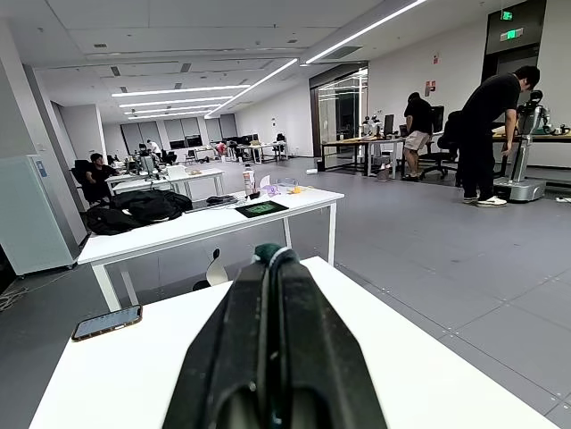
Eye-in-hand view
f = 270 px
- Quick sanity check: the dark phone at 107,322 more than 50 centimeters out from the camera? Write 1 for yes and 0 for no.
= 1
- closest to cam between point 178,309 and point 128,241?
= point 178,309
- Give me the range from the camera to point 484,399. (Unit: cm) Just the number.
= 36.7
- Range to point 314,283? (Unit: cm) Just the number.
= 8.0
- which one is more distant point 443,401 or point 410,339
= point 410,339
- distance camera point 45,398
(Unit: cm) Just the number.
= 44.9
- Say how far point 443,401 is from the dark phone at 107,322. (Unit: cm) Just the number.
= 67.7
- From point 128,241, how far is point 484,399? (Unit: cm) Just the number.
= 115.6
